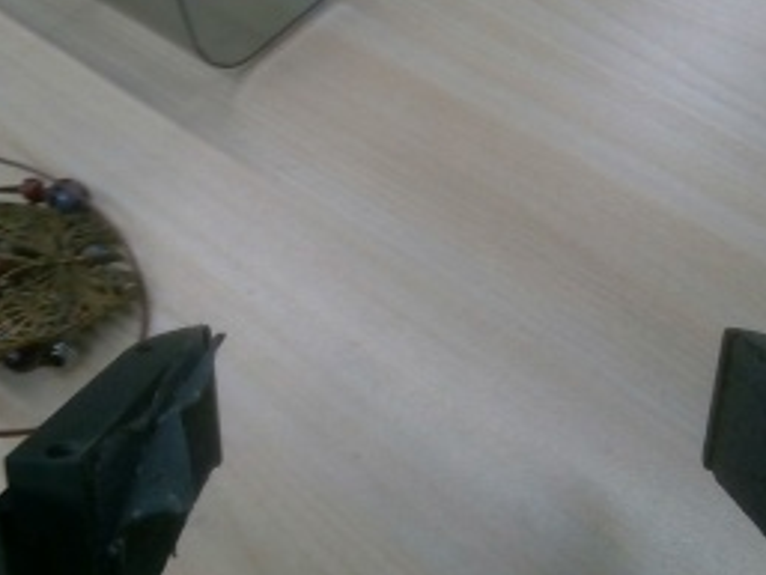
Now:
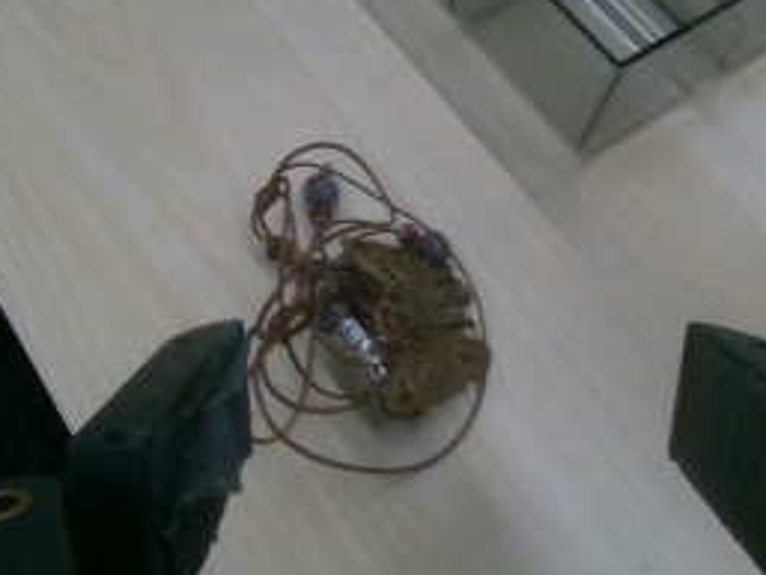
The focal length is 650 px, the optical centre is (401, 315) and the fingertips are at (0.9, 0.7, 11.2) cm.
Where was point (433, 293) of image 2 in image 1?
[59, 235]
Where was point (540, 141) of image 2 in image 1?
[187, 71]
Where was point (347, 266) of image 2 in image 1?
out of view
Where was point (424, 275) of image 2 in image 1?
[47, 220]
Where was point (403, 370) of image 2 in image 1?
out of view
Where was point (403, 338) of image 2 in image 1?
[4, 280]
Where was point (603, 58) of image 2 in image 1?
out of view
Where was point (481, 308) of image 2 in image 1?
[134, 242]
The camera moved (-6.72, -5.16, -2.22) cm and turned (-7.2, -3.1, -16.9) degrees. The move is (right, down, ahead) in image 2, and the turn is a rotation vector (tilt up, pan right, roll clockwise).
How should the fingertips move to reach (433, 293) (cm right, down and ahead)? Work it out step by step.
In image 1: (59, 235)
Lens distortion: small
Without the rotation = (59, 235) rotated by (7.2, 3.1, 16.9) degrees = (142, 62)
Disparity in x = 142 − 433 = -291 px
Pixels from centre = 142 − 401 = -259 px
Depth = (focal length × move right − pixels from centre × move ahead) / disparity = (650 × (-6.72) − (-259) × (-2.22)) / (-291) = (-4368 − 574.98) / (-291) = -4942.98 / (-291) = 17.0 cm
Right of the camera = (x − centre x) × depth / focal length = (433 − 401) × 17.0 / 650 = 0.8 cm
Down from the camera = (y − centre y) × depth / focal length = (293 − 315) × 17.0 / 650 = -0.6 cm
From the fingertips = (right, down, depth) − fingertips = (0.8, -0.6, 17.0) − (0.9, 0.7, 11.2) = (-0.1, -1.3, 5.8) cm
Between the fingers? no
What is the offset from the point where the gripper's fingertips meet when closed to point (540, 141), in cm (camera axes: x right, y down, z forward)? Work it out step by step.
In image 1: (187, 71)
Lens distortion: small
Without the rotation = (187, 71) rotated by (7.2, 3.1, 16.9) degrees = (309, -73)
Disparity in x = 309 − 540 = -231 px
Pixels from centre = 309 − 401 = -92 px
Depth = (focal length × move right − pixels from centre × move ahead) / disparity = (650 × (-6.72) − (-92) × (-2.22)) / (-231) = (-4368 − 204.24) / (-231) = -4572.24 / (-231) = 19.8 cm
Right of the camera = (x − centre x) × depth / focal length = (540 − 401) × 19.8 / 650 = 4.2 cm
Down from the camera = (y − centre y) × depth / focal length = (141 − 315) × 19.8 / 650 = -5.3 cm
From the fingertips = (right, down, depth) − fingertips = (4.2, -5.3, 19.8) − (0.9, 0.7, 11.2) = (3.3, -6.0, 8.6) cm
Between the fingers? no
